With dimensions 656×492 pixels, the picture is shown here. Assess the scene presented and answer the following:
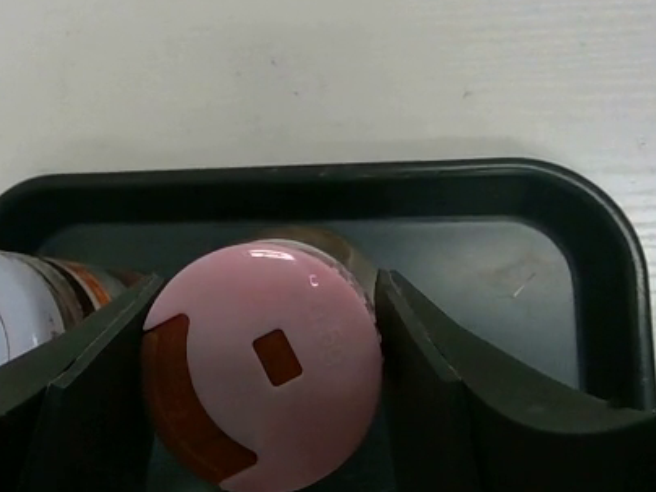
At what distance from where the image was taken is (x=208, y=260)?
11.5 centimetres

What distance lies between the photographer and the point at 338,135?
0.24 m

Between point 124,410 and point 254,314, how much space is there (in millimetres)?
27

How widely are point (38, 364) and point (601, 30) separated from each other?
0.721ft

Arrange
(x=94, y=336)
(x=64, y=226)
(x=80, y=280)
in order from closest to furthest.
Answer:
(x=94, y=336)
(x=80, y=280)
(x=64, y=226)

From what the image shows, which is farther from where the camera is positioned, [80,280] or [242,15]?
[242,15]

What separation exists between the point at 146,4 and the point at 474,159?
0.15 meters

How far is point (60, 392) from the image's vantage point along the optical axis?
0.267ft

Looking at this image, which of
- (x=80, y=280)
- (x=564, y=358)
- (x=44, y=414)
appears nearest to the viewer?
(x=44, y=414)

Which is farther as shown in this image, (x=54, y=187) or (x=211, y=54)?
(x=211, y=54)

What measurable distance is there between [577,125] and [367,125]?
0.244ft

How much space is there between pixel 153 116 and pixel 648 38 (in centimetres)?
18.9

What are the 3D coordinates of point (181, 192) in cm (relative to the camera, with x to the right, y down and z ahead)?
(-5.4, -2.0, 23.0)

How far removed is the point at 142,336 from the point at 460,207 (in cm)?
13.7

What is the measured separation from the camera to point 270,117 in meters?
0.25

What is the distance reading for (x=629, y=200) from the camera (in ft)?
0.73

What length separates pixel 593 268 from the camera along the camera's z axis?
0.21 metres

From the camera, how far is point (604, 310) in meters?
0.21

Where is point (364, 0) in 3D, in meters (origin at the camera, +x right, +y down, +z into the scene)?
(0.014, -0.097, 0.247)

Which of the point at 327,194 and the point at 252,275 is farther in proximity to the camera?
the point at 327,194

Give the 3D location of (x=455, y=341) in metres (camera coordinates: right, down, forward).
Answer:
(0.020, 0.015, 0.101)

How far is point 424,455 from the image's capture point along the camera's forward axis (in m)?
0.10

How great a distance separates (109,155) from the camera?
0.26m
